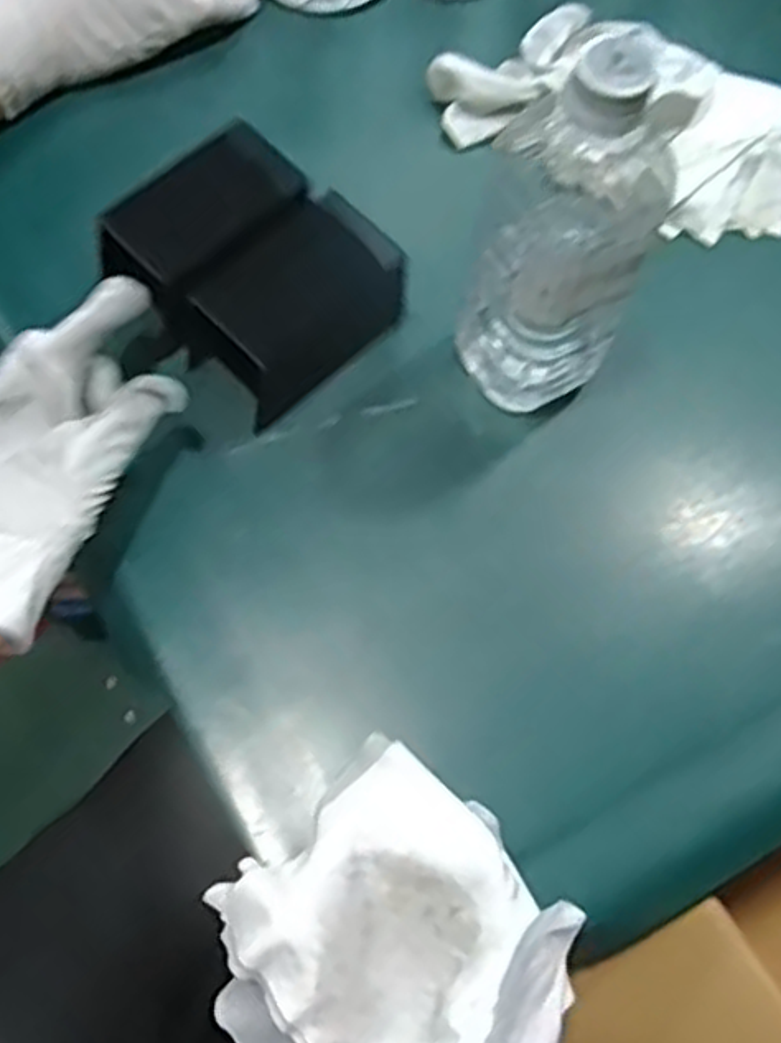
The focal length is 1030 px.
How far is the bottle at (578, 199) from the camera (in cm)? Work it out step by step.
Edge pixels: (614, 31), (531, 414)
Physical size ≈ 17.1 cm
Apparent size = √((614 − 531)² + (414 − 31)²) = 392 px
Depth = focal length × physical size ÷ apparent size = 1030 × 17.1 ÷ 392 = 44.9 cm
